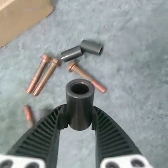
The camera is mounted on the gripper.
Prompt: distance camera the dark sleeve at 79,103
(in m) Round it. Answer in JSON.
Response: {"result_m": 0.11}

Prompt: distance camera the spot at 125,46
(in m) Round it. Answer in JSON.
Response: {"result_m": 0.25}

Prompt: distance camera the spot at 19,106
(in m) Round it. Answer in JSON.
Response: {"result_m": 0.29}

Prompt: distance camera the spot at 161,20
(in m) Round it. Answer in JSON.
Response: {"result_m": 0.24}

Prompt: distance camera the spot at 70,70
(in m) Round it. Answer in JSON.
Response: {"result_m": 0.26}

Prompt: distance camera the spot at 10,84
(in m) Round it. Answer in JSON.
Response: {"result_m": 0.30}

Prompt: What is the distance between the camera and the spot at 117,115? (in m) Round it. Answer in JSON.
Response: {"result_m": 0.24}

